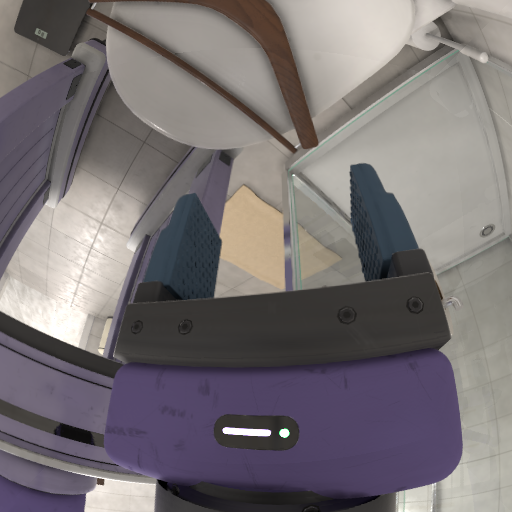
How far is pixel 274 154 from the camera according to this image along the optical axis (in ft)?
3.02

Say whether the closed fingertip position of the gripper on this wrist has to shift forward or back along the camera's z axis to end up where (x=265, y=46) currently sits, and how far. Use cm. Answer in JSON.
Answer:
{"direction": "forward", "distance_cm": 14.2}

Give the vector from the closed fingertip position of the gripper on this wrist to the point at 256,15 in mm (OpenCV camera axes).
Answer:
(-10, -276, 106)

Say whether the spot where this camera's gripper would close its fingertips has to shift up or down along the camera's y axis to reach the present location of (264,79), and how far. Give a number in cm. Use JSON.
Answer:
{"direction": "up", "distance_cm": 22.8}

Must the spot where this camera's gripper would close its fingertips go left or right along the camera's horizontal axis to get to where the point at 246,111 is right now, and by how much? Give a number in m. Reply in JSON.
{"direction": "left", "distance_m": 0.025}

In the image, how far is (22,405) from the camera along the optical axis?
0.16 meters

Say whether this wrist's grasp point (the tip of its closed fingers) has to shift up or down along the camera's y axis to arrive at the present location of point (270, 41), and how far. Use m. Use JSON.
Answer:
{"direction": "up", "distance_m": 0.253}

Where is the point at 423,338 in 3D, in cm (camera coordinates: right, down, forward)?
(3.9, 1.9, 5.1)

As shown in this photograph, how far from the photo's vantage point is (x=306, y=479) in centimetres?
4.0

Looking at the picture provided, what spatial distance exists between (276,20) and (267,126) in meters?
0.17

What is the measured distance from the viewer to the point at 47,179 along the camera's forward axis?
0.76 metres

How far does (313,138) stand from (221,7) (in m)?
0.24

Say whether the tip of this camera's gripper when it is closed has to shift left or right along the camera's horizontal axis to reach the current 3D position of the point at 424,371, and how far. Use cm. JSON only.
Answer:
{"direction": "right", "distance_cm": 2.6}

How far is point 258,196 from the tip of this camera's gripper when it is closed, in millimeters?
981

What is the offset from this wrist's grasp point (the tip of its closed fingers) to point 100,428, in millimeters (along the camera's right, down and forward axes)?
(-182, 214, 84)

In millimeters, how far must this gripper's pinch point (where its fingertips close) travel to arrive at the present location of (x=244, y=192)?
964

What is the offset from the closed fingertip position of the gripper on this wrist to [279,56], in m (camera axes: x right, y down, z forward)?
(0.020, -0.240, 0.152)

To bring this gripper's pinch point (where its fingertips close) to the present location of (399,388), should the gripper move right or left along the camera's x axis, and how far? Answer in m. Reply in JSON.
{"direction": "right", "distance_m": 0.020}

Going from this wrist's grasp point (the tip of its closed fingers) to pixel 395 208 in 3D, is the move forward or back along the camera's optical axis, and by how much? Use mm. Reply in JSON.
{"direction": "back", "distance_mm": 45}

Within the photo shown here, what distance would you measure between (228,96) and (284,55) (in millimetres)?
101
